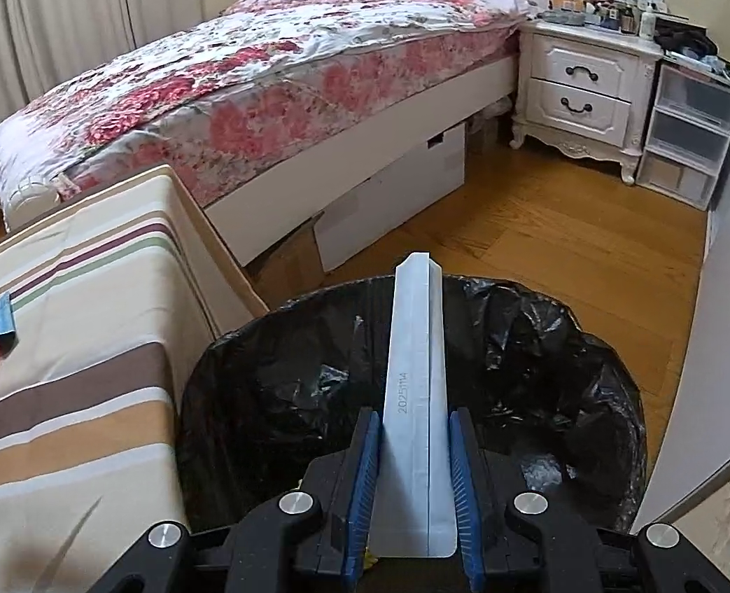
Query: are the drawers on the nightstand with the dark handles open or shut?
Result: shut
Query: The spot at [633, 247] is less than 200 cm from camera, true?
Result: yes
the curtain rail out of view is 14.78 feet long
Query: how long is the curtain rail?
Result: 14.78 feet
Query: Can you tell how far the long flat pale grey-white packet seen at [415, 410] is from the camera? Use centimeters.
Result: 12.7 cm
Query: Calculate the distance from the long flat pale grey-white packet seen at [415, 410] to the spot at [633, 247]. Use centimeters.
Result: 131.3 cm
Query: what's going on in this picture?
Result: a gripper is holding a long pale packet over a bin lined with a black bag, in a bedroom with a floral bed and a wooden floor.
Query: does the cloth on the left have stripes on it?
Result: yes, it's striped
